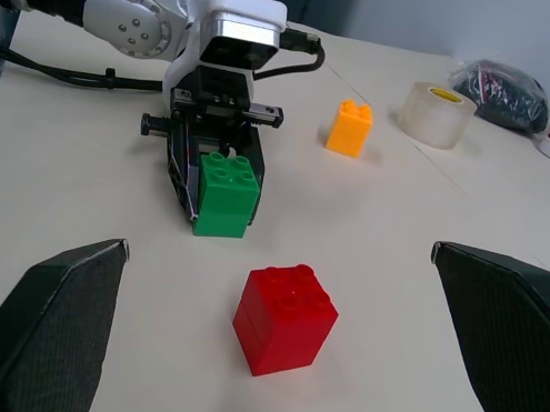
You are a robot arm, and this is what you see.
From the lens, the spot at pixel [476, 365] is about 8.4 cm away.
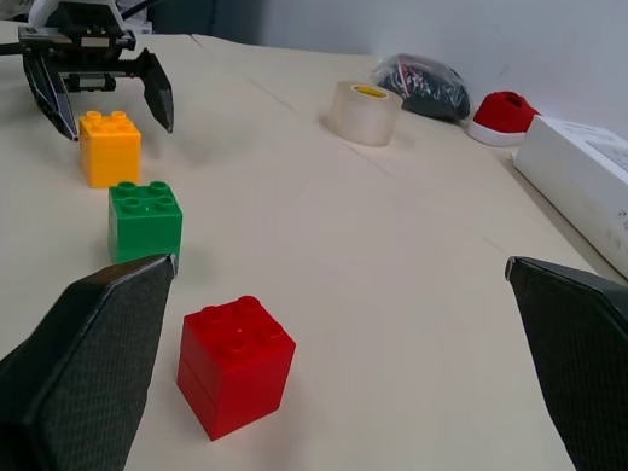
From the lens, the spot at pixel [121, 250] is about 23.3 cm away.
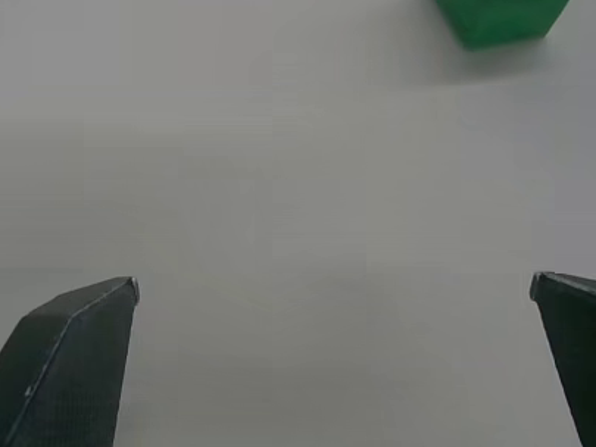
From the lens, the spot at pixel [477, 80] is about 16.4 cm away.
